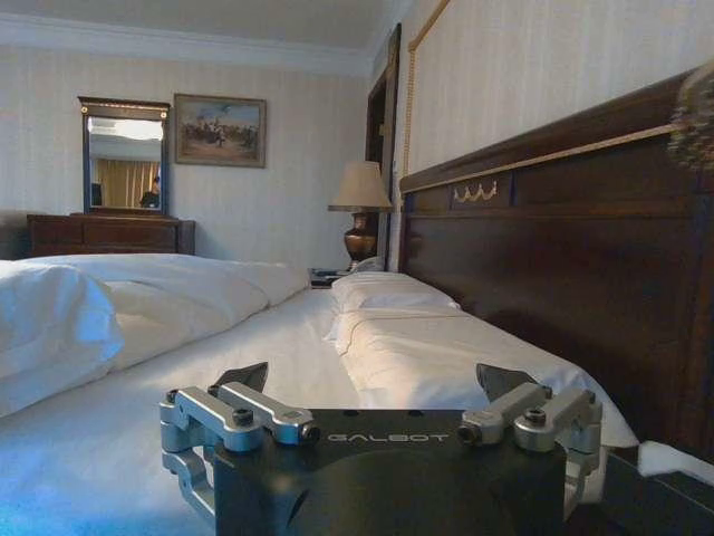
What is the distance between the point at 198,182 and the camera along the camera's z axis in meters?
3.864

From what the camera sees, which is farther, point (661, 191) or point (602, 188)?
point (602, 188)

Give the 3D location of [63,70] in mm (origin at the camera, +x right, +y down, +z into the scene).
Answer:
(-2413, -1664, 3609)

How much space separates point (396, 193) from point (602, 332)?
2.017m

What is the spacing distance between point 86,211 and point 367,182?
8.539 feet

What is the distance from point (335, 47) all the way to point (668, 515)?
4079mm

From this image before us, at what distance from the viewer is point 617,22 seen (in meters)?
0.890

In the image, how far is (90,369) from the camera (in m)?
0.834

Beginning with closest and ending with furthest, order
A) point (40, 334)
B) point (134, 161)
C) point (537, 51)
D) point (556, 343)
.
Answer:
point (40, 334) < point (556, 343) < point (537, 51) < point (134, 161)

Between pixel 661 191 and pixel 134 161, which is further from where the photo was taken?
pixel 134 161

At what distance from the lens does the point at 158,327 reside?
1.085 meters

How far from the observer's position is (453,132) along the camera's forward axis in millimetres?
1800

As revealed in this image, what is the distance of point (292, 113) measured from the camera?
3.893m

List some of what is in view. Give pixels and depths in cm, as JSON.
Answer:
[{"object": "bed", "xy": [224, 357], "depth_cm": 110.8}, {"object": "dark headboard", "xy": [524, 247], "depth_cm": 114.5}]

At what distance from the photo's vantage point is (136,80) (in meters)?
3.696

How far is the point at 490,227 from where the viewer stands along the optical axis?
1351 mm

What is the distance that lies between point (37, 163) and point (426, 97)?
3386 millimetres

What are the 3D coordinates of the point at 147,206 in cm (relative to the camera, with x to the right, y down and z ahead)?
(-179.0, -56.4, 381.0)
